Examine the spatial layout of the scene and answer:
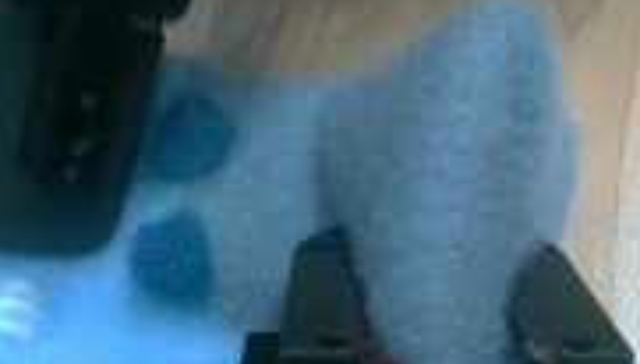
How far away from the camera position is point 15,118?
101 mm

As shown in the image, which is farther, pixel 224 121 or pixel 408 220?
pixel 224 121

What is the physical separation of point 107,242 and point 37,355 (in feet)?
0.056

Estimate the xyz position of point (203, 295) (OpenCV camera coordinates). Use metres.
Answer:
(-0.016, 0.016, 0.105)

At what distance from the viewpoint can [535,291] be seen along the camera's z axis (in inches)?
3.38

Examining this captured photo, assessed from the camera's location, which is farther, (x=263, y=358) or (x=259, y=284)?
(x=259, y=284)

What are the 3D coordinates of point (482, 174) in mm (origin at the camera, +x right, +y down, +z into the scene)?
(20, -1, 93)

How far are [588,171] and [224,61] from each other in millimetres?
72

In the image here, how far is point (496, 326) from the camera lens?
8.4 centimetres

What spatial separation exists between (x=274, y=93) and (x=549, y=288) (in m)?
0.061

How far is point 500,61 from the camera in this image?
0.097 metres

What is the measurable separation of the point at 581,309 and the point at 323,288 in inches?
1.14

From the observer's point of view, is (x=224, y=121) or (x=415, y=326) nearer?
(x=415, y=326)

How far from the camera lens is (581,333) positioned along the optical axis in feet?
0.251

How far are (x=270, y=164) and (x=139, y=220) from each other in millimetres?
21

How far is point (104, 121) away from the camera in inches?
3.86

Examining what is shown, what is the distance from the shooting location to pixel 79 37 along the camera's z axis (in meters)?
0.096

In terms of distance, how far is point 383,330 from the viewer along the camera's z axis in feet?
0.278

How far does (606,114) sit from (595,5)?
0.082ft

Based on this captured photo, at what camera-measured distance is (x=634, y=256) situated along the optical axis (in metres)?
0.122

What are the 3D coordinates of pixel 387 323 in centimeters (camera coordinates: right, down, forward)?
(0.8, 1.6, 8.5)
